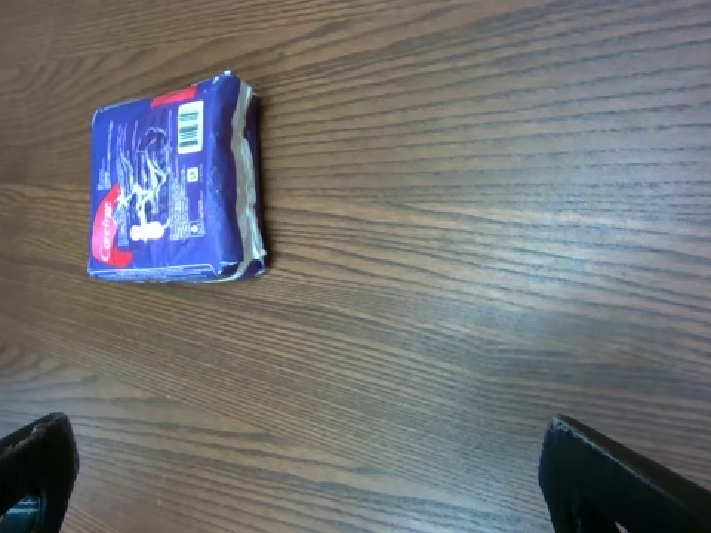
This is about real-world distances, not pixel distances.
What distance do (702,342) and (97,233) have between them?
1.176 ft

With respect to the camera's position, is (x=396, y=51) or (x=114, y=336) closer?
(x=396, y=51)

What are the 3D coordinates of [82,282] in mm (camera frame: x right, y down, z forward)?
(-246, 14, 409)

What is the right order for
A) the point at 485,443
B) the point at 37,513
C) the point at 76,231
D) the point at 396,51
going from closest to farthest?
the point at 37,513, the point at 485,443, the point at 396,51, the point at 76,231

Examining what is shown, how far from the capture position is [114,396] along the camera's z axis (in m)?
0.386

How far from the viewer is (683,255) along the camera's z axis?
0.244 meters

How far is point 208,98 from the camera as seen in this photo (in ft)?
0.953

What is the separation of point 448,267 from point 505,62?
120 millimetres

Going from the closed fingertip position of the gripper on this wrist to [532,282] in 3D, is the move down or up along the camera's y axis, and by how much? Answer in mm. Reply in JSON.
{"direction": "up", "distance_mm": 26}

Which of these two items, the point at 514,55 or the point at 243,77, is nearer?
the point at 514,55

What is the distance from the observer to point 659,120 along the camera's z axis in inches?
9.86

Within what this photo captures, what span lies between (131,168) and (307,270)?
138 mm

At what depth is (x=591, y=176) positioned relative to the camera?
26.1 centimetres

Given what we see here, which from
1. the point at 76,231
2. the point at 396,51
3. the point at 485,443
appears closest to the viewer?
the point at 485,443

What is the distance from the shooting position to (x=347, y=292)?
0.310m

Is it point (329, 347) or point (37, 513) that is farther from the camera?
point (329, 347)

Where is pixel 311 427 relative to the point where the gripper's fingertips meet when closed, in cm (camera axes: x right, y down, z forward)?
(-1.9, 7.1, 22.1)

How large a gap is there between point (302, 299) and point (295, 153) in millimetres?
101

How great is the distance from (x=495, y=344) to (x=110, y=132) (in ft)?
0.942

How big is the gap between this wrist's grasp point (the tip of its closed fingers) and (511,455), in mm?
209

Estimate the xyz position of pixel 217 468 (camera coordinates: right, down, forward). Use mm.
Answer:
(-102, 148, 342)

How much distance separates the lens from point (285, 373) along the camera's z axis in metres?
0.324

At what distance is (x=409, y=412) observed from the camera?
0.291 metres

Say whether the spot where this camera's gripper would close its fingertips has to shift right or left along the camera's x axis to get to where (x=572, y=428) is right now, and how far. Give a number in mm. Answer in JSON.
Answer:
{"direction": "right", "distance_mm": 48}

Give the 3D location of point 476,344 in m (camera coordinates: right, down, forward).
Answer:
(0.067, 0.044, 0.278)

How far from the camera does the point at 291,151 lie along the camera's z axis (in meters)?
0.331

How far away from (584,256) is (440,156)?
0.096 metres
